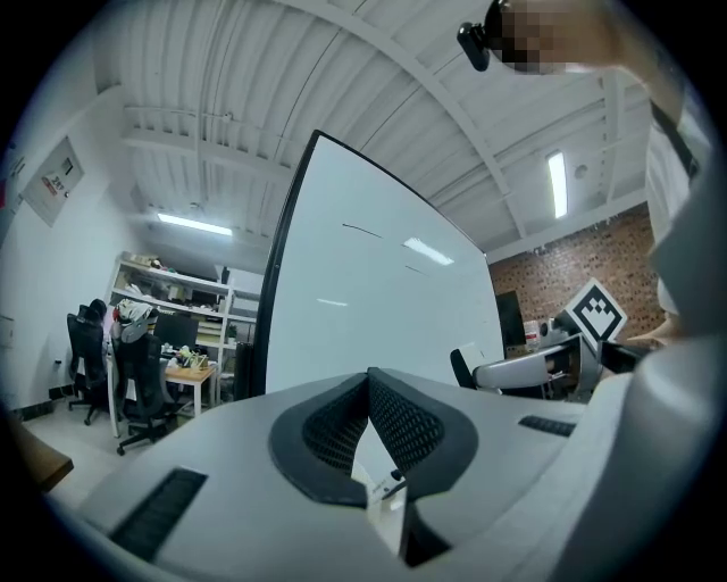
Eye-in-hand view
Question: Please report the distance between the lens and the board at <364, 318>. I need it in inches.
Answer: 12.1 inches.

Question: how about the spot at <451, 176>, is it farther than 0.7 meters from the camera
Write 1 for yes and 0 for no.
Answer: 1

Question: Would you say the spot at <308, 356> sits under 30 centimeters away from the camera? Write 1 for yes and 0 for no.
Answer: 1

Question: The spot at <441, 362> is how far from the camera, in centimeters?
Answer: 41.6 centimeters.

